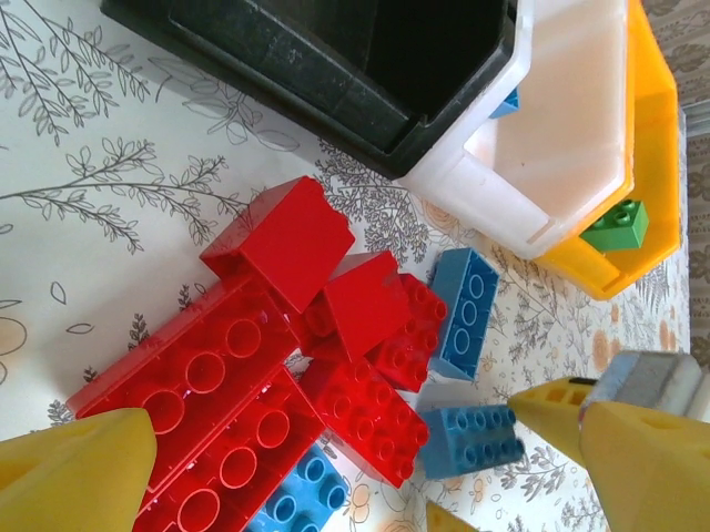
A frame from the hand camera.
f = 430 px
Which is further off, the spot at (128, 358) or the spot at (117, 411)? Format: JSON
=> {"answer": "spot at (128, 358)"}
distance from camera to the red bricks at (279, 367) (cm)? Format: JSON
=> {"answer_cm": 14.8}
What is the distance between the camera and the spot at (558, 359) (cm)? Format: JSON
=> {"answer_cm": 34.3}
